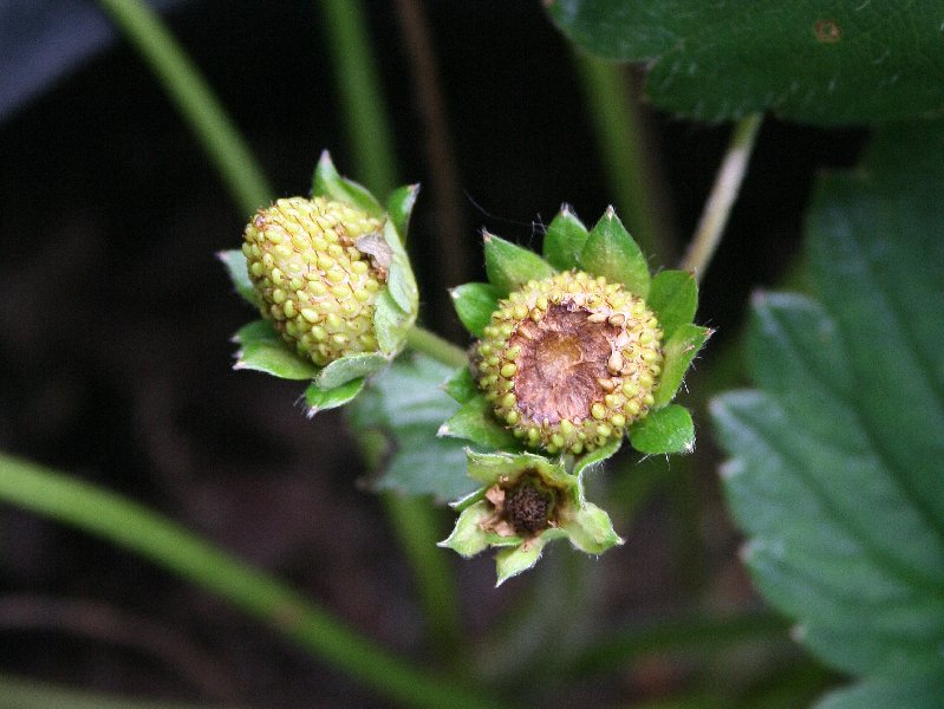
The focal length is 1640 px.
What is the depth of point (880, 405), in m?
0.14
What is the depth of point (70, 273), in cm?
18.4
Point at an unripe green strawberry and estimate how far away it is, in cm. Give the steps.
Location: (571, 360)
Edges: (481, 386), (661, 332)
Span in the image = sqrt((661 - 481)**2 + (386 - 332)**2) = 188 px
Real span ~ 1.3 cm
Depth = focal length * real span / span in the image = 1640 * 1.3 / 188 = 11.3 cm
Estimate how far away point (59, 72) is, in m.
0.15
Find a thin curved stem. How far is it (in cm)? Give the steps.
Location: (722, 195)
Edges: (695, 277), (754, 114)
Span in the image = sqrt((754 - 695)**2 + (277 - 114)**2) = 173 px
Real span ~ 1.4 cm
Depth = focal length * real span / span in the image = 1640 * 1.4 / 173 = 13.3 cm
